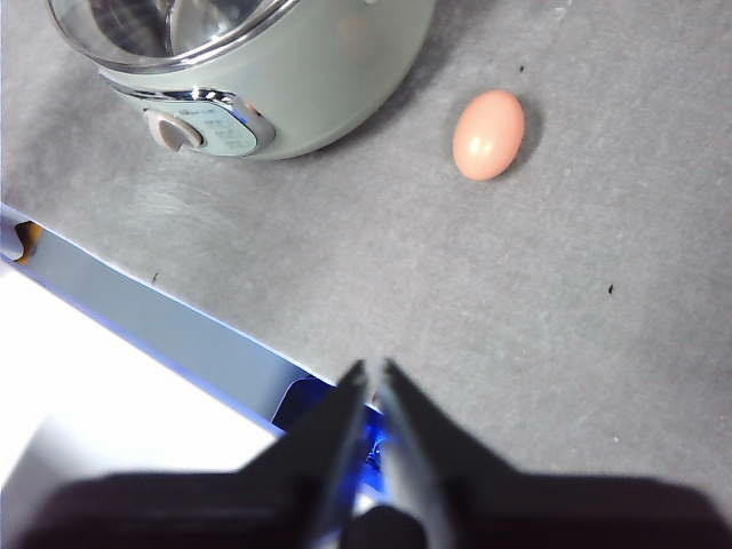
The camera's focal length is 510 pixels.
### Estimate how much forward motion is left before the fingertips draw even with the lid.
about 28.6 cm

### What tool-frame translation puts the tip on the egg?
right by 7.2 cm / up by 3.8 cm / forward by 21.7 cm

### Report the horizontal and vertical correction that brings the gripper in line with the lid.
left by 17.3 cm / up by 9.7 cm

